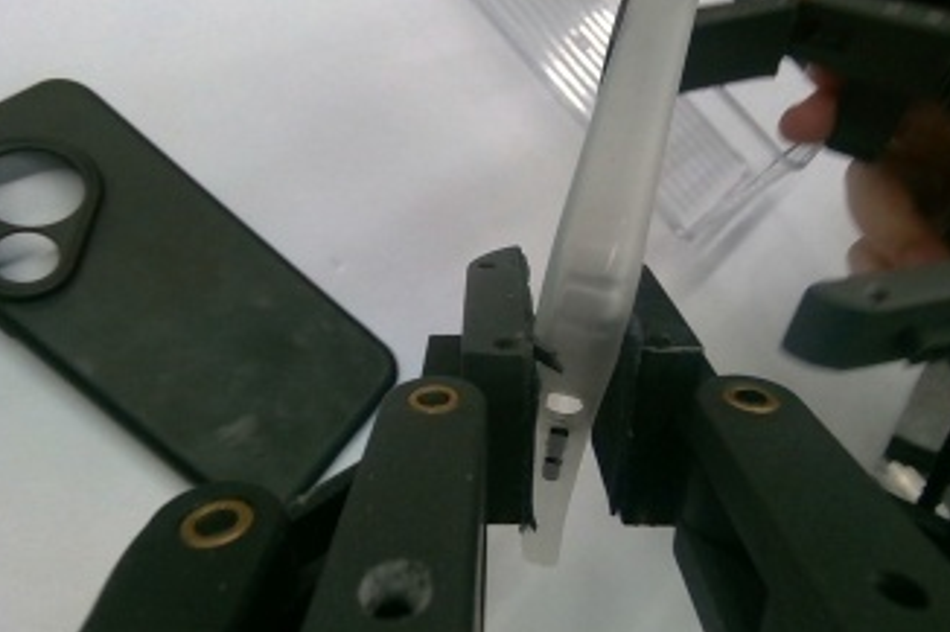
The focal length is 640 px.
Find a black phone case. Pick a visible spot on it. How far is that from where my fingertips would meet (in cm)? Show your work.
Where the fingertips would meet: pixel (543, 305), depth ≈ 11.2 cm
Black phone case: pixel (176, 316), depth ≈ 20.7 cm
Ahead = object depth - fingertip depth = 20.7 - 11.2 = 9.5 cm
Right of the fingertips ≈ -11.2 cm
Down from the fingertips ≈ 0.5 cm
Distance = sqrt(ahead^2 + right^2 + down^2) = sqrt(9.5^2 + (-11.2)^2 + 0.5^2) = 14.7 cm
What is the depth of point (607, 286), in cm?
7.8
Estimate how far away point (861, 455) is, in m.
0.336
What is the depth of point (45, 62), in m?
0.233
